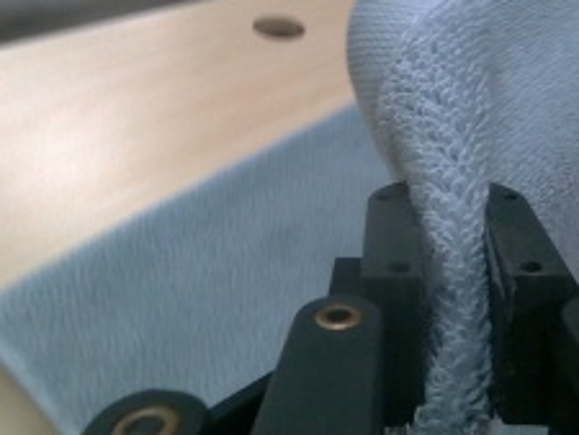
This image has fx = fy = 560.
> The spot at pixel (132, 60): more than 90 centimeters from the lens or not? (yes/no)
No
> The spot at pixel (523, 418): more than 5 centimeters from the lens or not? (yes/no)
Yes
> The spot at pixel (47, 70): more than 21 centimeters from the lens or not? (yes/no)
Yes
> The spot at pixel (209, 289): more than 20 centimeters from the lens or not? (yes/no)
Yes
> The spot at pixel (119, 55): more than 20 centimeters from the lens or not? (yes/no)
Yes
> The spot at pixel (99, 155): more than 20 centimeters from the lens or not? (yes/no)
Yes
